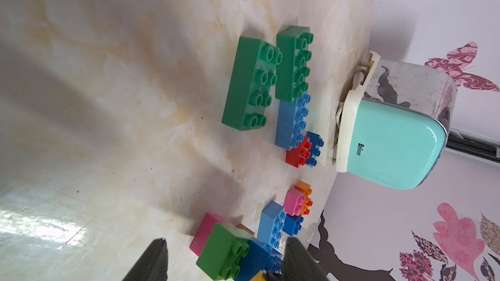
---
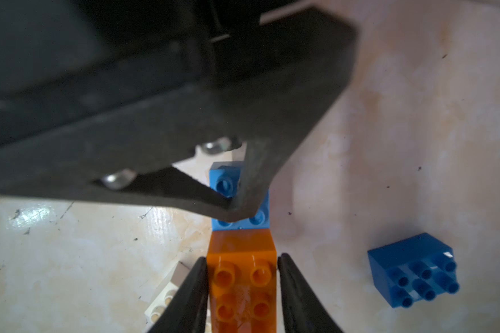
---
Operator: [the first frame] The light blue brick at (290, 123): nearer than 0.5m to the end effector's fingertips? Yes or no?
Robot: yes
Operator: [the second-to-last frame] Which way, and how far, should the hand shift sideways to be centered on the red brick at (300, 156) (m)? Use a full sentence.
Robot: The left/right gap between the gripper fingers and the red brick at (300, 156) measures 0.105m to the right.
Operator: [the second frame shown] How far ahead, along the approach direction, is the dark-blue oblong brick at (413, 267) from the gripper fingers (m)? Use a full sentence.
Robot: The dark-blue oblong brick at (413, 267) lies ahead of the gripper tips, along the gripper axis, by 0.027m.
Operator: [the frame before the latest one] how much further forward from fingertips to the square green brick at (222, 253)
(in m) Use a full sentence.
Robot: Along the tool axis, the square green brick at (222, 253) sits beyond the tool tip by 0.048m.
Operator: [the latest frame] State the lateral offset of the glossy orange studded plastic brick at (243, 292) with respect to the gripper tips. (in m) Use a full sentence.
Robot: The side offset from the fingertips to the glossy orange studded plastic brick at (243, 292) works out to 0.001m to the left.
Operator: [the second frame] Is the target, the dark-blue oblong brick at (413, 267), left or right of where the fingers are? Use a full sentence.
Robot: Measured against the claw, the dark-blue oblong brick at (413, 267) lies right.
